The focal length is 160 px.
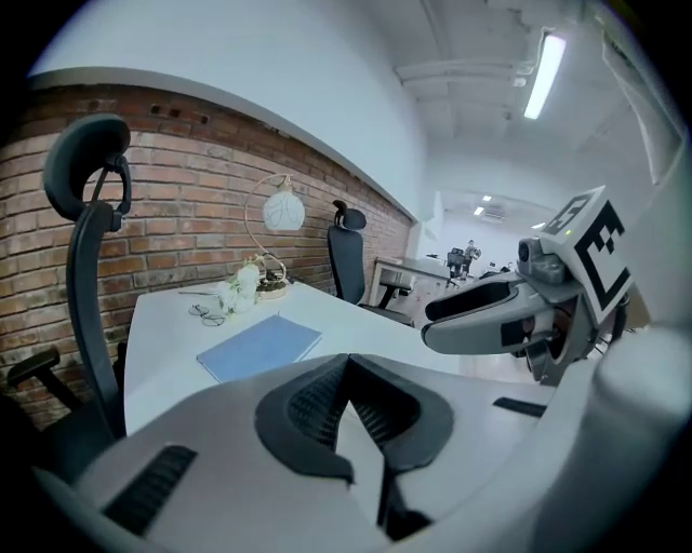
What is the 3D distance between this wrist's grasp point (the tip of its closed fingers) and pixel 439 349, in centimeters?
6.7

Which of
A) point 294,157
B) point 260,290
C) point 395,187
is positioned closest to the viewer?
point 260,290

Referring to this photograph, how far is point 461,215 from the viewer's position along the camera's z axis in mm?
4223

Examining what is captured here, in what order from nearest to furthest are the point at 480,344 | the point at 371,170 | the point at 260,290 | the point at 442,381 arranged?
1. the point at 442,381
2. the point at 480,344
3. the point at 260,290
4. the point at 371,170

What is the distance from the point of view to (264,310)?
0.430 m

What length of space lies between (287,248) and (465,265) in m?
4.929

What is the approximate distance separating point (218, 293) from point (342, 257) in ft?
2.098

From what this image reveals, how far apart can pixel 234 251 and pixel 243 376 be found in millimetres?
576

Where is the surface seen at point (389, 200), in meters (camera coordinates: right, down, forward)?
(0.456, -0.819, 1.615)

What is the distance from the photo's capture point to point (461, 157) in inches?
81.75

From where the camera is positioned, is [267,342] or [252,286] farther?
[252,286]

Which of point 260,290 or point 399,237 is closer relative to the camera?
point 260,290

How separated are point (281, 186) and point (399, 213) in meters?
1.955

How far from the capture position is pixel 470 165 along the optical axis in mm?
2036

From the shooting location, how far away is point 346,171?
40.80 inches

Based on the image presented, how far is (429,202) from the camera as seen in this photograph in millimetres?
2536

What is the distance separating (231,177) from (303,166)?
1.271ft

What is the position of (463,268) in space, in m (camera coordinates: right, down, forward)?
(3.329, -0.265, 4.125)

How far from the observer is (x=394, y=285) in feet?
3.991

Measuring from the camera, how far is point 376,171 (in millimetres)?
1123

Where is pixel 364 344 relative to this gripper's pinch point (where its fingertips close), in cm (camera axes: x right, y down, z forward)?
(3.4, 9.9, 24.9)

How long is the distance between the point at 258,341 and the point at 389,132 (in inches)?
67.52

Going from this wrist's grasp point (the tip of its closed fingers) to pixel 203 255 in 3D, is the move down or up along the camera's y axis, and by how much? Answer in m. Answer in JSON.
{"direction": "up", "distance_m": 0.139}

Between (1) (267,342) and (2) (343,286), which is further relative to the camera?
(2) (343,286)

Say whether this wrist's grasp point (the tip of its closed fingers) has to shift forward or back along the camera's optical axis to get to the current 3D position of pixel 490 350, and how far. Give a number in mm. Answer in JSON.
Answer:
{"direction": "back", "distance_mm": 19}

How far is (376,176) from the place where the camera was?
3.739 ft

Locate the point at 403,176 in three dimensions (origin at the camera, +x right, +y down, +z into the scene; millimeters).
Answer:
(633, -1123, 1601)
